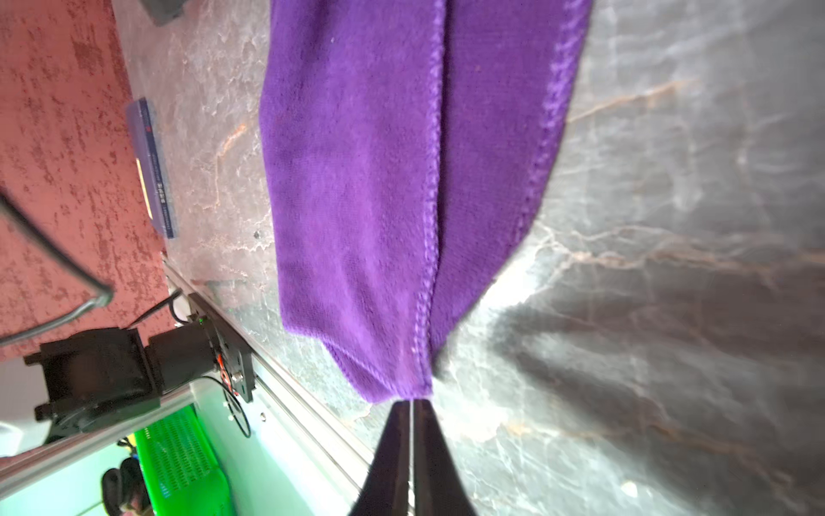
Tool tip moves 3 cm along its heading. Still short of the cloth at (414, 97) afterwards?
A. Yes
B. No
A. Yes
